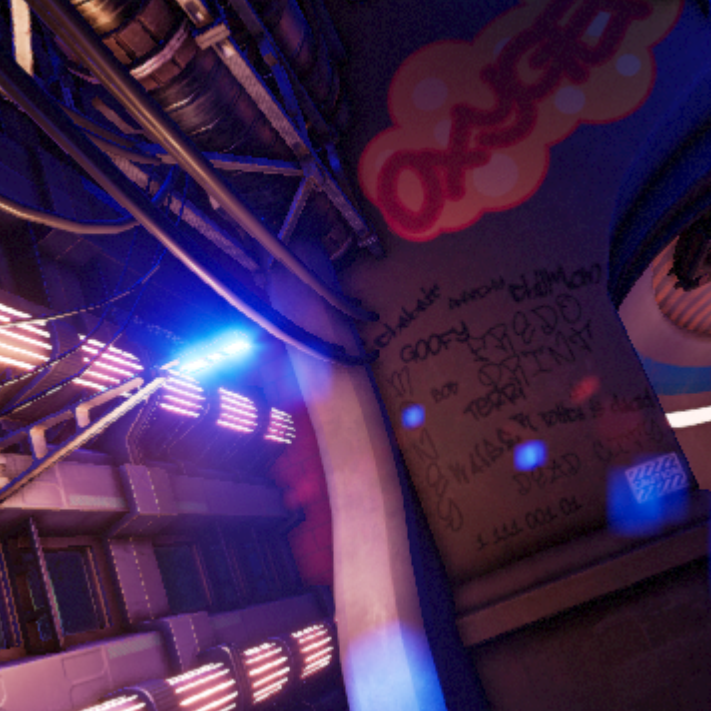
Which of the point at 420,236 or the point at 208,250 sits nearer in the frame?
the point at 420,236

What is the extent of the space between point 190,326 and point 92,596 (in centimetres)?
704

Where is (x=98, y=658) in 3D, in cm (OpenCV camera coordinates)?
(-288, 350, 754)

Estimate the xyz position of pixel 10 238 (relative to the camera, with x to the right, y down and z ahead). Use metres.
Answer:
(-4.95, -1.62, 10.77)

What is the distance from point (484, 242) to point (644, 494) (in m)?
5.50

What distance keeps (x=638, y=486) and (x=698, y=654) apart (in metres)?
2.80

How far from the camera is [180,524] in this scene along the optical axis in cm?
1066

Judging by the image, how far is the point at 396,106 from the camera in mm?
13595

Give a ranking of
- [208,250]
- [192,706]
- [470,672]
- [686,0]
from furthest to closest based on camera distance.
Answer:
[208,250], [686,0], [470,672], [192,706]

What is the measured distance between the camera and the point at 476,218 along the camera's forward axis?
12.4m

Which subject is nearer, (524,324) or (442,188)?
(524,324)

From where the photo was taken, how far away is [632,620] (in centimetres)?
918

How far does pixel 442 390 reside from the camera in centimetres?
1172

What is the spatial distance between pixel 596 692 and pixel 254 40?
11.4m

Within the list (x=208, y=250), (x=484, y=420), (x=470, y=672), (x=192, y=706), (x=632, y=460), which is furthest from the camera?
(x=208, y=250)

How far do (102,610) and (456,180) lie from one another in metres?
9.44

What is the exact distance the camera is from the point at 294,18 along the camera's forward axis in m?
11.4

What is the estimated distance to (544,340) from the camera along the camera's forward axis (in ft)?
37.1

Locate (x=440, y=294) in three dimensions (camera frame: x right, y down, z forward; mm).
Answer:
(1675, -1107, 12228)

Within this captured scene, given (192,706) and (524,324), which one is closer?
(192,706)

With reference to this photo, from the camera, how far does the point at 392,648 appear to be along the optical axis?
7352 millimetres

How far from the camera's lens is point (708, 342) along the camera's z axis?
30.2 meters

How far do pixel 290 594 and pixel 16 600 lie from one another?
6573 millimetres
